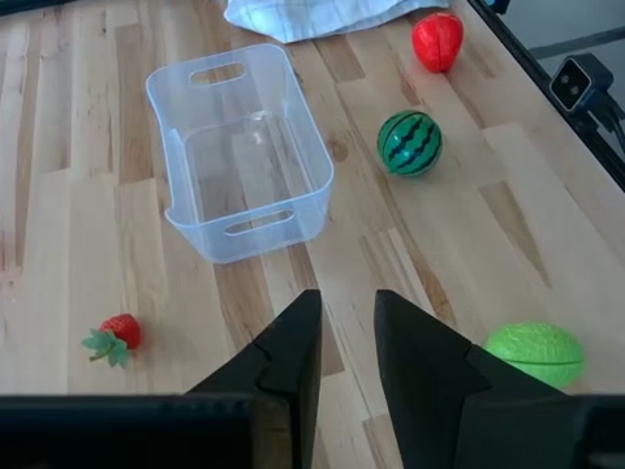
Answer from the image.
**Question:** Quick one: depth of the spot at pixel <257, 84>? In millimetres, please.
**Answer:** 484 mm

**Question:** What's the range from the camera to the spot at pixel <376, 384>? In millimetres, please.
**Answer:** 332 mm

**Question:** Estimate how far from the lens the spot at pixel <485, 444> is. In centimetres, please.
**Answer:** 5.4 cm

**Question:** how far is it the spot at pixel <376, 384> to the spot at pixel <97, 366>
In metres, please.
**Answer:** 0.233 m

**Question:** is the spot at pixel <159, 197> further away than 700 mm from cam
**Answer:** no

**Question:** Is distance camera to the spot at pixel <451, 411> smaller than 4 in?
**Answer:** yes

